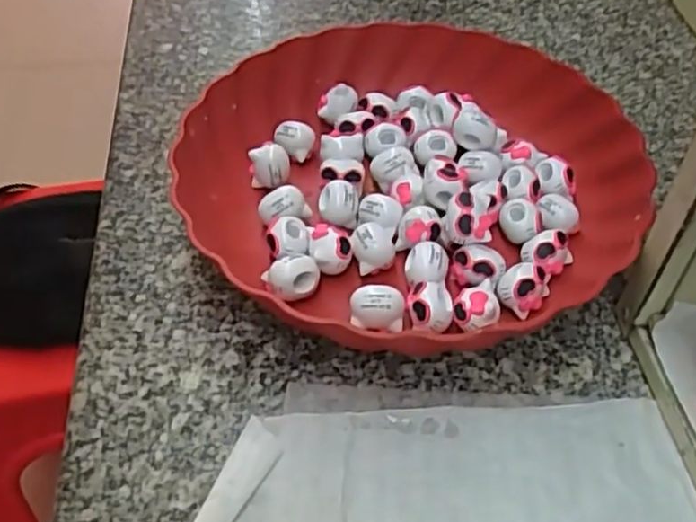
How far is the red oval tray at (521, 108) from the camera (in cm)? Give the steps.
Endpoints: (172, 180), (656, 180)
True span ≈ 27.1 cm
Apparent span = 656 - 172 = 484 px
Focal length ≈ 700 px
Distance from the camera = focal length * true span / apparent span = 700 * 27.1 / 484 = 39.2 cm
